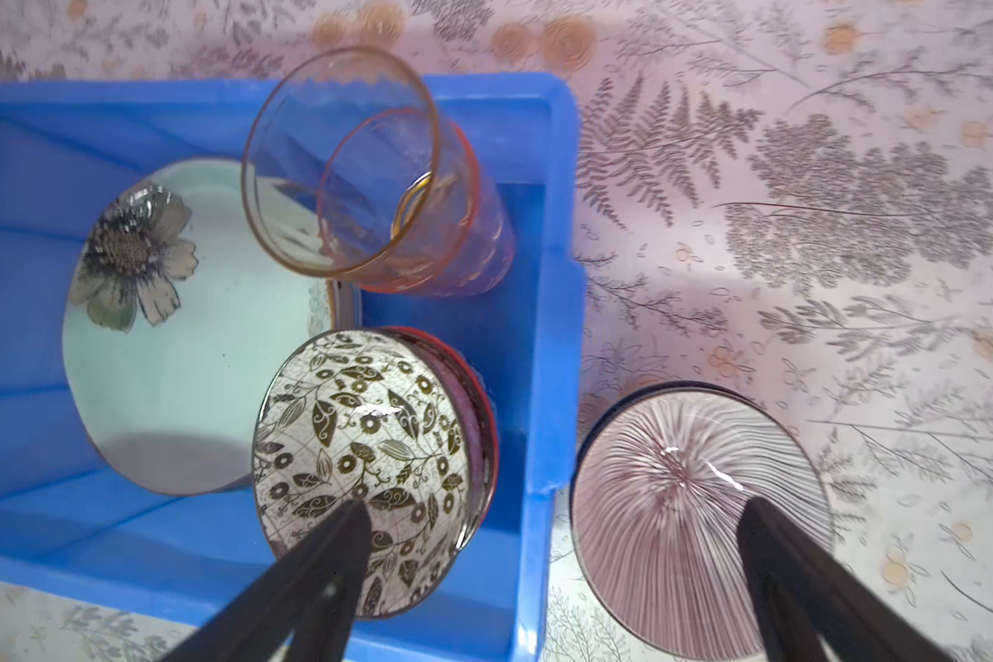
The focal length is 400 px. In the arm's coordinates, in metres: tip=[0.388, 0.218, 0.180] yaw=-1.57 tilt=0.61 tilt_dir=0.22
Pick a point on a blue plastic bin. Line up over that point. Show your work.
Blue plastic bin: pixel (99, 541)
Spot straight below the gripper: (576, 452)
Error right in the picture ≈ -0.263 m
Error up in the picture ≈ -0.058 m
Picture right, in the arm's axes = (cos(yaw), sin(yaw)) = (cos(-1.57), sin(-1.57)) = (0.001, -1.000)
Picture up, in the arm's axes = (-sin(yaw), cos(yaw)) = (1.000, 0.001)
Move = error right × picture right + error up × picture up = -0.263 × (0.001, -1.000) + (-0.058) × (1.000, 0.001) = (-0.058, 0.263) m
Target = tip + move = (0.388, 0.218) + (-0.058, 0.263) = (0.330, 0.481) m
Length of the move = √((-0.058)² + 0.263²) = 0.269 m
Lined up before the move (within 0.02 m)? 0.269 ≥ 0.02, so no
